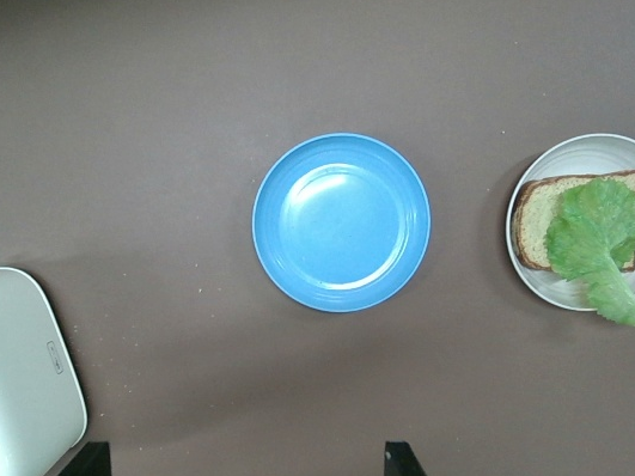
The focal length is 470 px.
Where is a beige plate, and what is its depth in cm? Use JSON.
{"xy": [557, 292], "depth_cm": 53.7}
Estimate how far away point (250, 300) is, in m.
0.550
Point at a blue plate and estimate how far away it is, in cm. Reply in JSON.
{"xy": [341, 223], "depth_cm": 53.1}
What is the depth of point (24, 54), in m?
0.516
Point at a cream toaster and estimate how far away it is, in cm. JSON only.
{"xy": [13, 366], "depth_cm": 44.0}
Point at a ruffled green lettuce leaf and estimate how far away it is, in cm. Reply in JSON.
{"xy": [597, 233], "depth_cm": 48.6}
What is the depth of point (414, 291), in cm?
54.8
